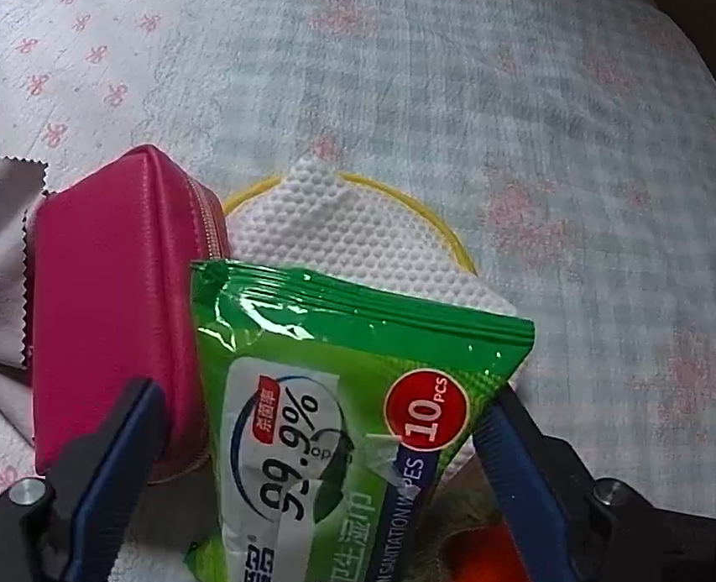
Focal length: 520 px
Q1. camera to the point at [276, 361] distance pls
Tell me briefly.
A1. Looks like 10.4 cm.

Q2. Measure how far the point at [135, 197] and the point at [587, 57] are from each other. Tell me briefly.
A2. Best guess: 30.2 cm.

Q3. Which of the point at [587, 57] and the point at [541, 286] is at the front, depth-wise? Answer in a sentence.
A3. The point at [541, 286] is in front.

